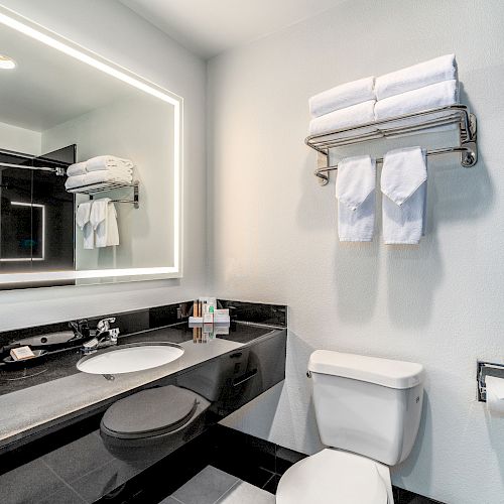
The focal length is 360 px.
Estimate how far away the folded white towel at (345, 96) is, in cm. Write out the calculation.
Opposite edges: (308, 106), (374, 86)
Physical size ≈ 27.4 cm
Size in the image = √((374 − 308)² + (106 − 86)²) = 69 px
Depth = focal length × physical size ÷ size in the image = 360 × 27.4 ÷ 69 = 143.0 cm
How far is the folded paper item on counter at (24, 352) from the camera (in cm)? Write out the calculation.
Opposite edges: (10, 356), (33, 351)
Physical size ≈ 7.8 cm
Size in the image = √((33 − 10)² + (356 − 351)²) = 24 px
Depth = focal length × physical size ÷ size in the image = 360 × 7.8 ÷ 24 = 117.0 cm
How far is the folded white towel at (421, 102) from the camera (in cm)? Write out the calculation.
Opposite edges: (373, 110), (459, 90)
Physical size ≈ 30.8 cm
Size in the image = √((459 − 373)² + (110 − 90)²) = 88 px
Depth = focal length × physical size ÷ size in the image = 360 × 30.8 ÷ 88 = 126.0 cm
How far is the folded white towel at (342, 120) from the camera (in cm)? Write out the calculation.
Opposite edges: (308, 129), (374, 109)
Physical size ≈ 27.1 cm
Size in the image = √((374 − 308)² + (129 − 109)²) = 69 px
Depth = focal length × physical size ÷ size in the image = 360 × 27.1 ÷ 69 = 141.4 cm
